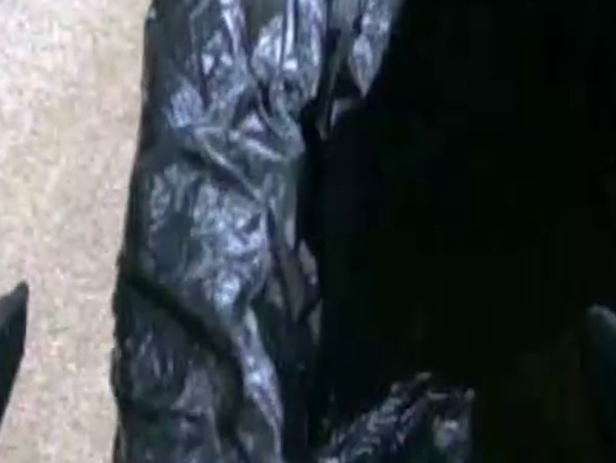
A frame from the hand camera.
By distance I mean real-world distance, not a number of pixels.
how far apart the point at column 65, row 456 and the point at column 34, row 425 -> About 0.018 meters apart.
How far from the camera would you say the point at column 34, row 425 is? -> The point at column 34, row 425 sits about 0.332 meters away.
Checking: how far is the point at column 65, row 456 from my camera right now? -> The point at column 65, row 456 sits about 0.330 meters away.
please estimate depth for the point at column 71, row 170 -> 0.389 meters from the camera.
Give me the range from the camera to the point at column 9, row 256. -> I'd estimate 0.364 meters.
